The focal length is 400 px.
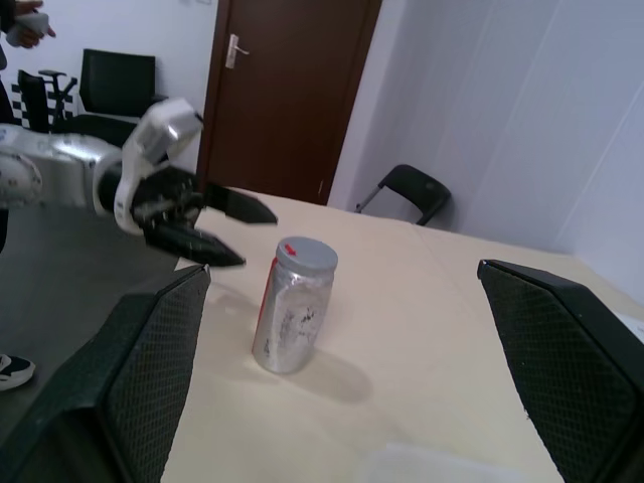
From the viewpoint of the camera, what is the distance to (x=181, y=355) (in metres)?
0.081

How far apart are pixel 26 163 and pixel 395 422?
373 millimetres

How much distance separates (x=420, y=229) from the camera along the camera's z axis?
83.8 cm

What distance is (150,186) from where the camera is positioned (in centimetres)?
31.7

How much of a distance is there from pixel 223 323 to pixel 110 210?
14.6 centimetres

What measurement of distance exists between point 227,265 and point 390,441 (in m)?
0.196

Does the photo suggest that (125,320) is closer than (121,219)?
Yes

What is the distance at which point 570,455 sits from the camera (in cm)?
6.8

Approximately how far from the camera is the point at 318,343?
40.5 centimetres

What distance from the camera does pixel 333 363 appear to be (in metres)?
0.385

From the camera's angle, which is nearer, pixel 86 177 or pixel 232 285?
pixel 86 177

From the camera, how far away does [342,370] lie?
1.246 ft

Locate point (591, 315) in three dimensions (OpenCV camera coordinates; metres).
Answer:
(0.048, 0.013, 0.068)

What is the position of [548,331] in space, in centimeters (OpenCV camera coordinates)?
(4.4, 1.7, 7.5)

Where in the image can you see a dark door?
(293,91)

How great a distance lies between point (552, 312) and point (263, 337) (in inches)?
11.66

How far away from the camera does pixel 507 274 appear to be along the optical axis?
0.090 meters

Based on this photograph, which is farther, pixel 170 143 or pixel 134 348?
pixel 170 143
